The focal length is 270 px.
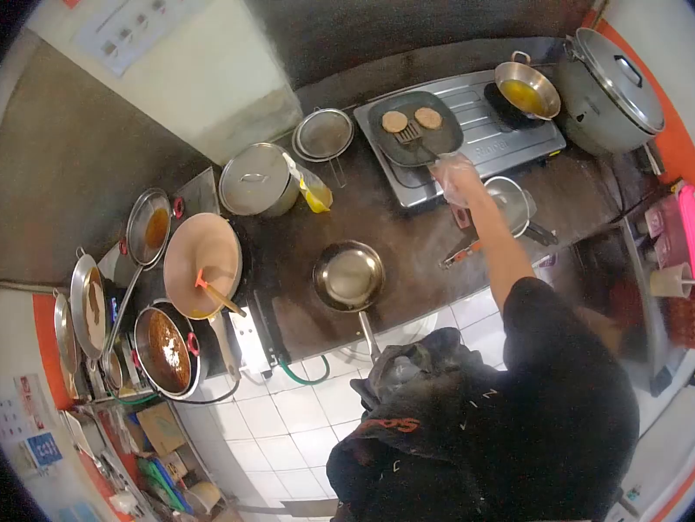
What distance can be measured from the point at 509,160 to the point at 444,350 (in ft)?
2.023

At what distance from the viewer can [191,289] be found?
2.607 ft

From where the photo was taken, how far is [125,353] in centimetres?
91.0

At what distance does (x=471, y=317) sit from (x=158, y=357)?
1592mm

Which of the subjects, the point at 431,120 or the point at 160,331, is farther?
the point at 160,331

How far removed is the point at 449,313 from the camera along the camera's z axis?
137.6 centimetres

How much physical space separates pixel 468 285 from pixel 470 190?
1.428 ft

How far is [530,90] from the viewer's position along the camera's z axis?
23.75 inches

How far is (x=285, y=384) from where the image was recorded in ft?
4.829

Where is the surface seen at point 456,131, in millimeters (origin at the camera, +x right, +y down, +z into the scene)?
(305, -367, 651)

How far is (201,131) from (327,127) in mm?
450

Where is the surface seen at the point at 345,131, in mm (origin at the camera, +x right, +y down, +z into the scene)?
(-13, -425, 814)

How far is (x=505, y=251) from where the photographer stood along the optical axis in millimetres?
366

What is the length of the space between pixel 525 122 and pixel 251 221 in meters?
1.023

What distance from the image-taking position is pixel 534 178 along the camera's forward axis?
0.713m

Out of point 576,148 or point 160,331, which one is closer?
point 576,148

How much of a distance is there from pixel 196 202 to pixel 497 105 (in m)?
1.197

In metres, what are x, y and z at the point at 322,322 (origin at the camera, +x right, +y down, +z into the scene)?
(-0.079, 0.189, 0.811)

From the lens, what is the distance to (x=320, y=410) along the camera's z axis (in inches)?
56.23

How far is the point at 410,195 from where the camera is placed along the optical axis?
2.295ft
